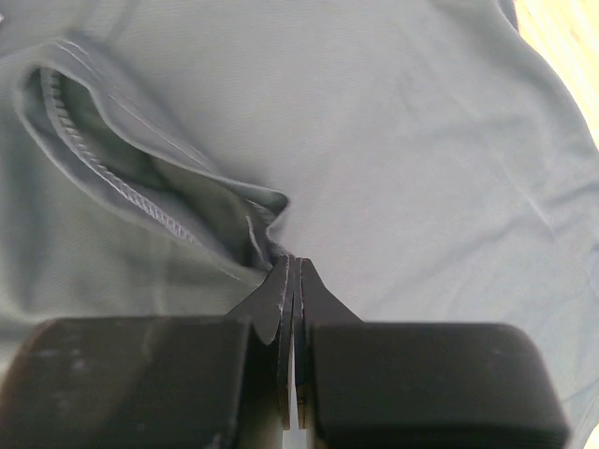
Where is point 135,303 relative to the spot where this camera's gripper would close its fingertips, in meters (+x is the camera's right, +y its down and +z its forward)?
(-0.072, 0.018, 0.016)

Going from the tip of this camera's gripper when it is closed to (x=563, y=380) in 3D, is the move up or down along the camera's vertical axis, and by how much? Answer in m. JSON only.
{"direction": "down", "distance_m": 0.121}

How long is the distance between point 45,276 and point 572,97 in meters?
0.359

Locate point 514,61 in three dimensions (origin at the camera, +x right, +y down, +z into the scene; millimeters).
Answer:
(146, -111, 248)

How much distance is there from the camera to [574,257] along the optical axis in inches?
12.04

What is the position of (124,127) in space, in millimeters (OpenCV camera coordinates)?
(-66, -36, 137)

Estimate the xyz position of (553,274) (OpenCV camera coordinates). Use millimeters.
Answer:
(207, 41, 298)

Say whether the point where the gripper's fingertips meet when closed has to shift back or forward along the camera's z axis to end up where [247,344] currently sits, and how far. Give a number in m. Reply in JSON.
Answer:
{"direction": "back", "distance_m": 0.110}

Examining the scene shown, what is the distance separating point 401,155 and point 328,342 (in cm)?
20.0

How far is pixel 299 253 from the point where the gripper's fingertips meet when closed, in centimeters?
5.2

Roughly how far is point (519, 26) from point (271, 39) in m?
0.182

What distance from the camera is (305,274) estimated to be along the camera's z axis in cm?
12.4

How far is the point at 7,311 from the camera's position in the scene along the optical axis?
0.145 m

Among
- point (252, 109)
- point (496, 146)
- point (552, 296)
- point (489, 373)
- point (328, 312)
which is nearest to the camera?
point (489, 373)

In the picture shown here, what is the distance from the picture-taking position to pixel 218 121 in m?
0.175

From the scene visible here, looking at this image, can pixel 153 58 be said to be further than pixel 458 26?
No

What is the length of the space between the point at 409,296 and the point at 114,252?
17.4 centimetres

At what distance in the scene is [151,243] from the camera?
0.534 feet

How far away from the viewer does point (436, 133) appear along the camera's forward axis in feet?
0.751

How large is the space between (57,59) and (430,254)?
220 millimetres

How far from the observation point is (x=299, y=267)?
0.441ft

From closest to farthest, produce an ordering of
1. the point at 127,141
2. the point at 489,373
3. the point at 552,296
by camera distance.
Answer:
the point at 489,373
the point at 127,141
the point at 552,296

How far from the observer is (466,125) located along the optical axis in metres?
0.238

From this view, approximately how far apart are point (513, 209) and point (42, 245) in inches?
11.35

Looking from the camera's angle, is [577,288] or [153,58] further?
[577,288]

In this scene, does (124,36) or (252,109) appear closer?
(124,36)

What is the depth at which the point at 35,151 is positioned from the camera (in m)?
0.143
